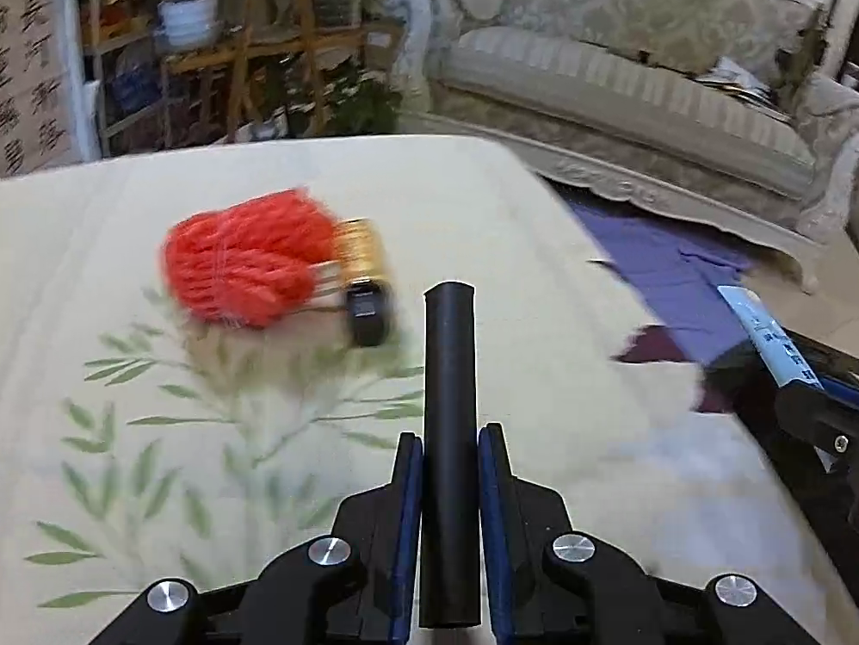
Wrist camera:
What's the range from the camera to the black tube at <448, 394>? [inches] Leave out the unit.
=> 5.0
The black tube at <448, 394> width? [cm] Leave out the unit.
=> 1.2
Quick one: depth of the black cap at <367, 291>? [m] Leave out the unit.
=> 0.230
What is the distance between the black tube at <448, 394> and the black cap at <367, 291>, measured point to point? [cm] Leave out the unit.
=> 11.3
